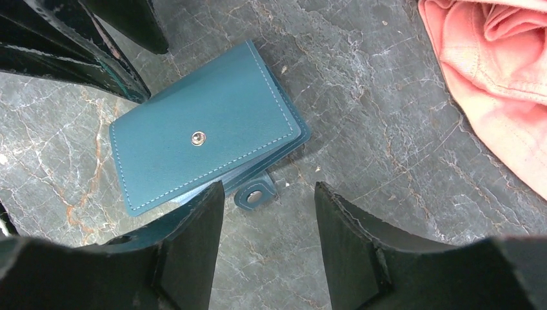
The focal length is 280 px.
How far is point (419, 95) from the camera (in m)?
0.193
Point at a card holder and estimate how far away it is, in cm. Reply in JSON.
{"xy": [219, 126], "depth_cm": 15.8}
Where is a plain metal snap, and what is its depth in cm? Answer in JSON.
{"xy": [253, 197], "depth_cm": 17.9}
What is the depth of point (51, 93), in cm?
19.2
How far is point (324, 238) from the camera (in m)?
0.127
